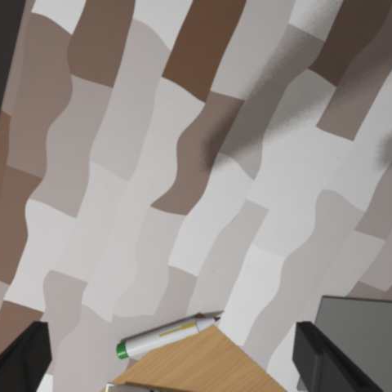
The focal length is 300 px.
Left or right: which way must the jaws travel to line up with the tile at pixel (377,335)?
right
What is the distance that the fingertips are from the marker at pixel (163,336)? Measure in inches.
5.4 inches
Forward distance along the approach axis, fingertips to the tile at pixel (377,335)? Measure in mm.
118 millimetres
